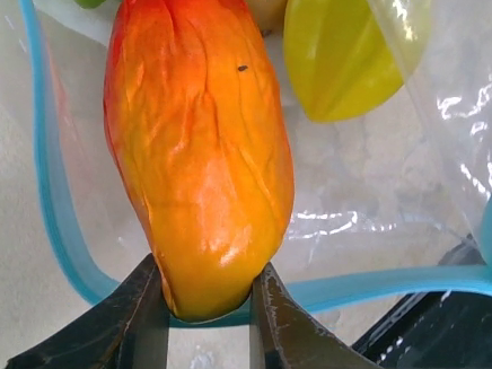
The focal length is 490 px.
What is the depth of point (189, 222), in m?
0.12
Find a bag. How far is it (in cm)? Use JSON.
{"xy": [424, 174], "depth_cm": 29.3}
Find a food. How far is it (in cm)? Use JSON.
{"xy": [199, 146], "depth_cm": 12.1}
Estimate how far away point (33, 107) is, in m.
0.21
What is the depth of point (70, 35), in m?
0.21
